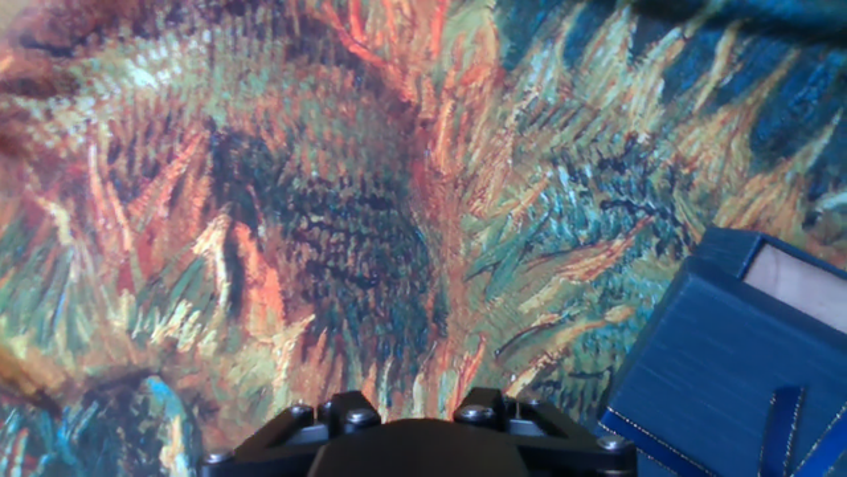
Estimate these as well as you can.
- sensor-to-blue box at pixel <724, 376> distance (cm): 24
